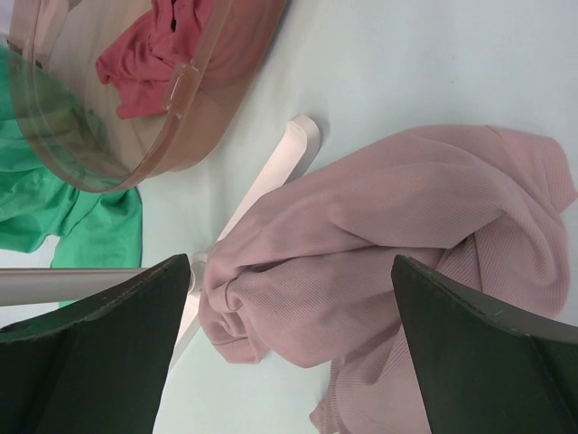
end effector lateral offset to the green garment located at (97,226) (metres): left by 0.24
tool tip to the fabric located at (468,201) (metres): 0.12
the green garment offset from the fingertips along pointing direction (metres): 0.19
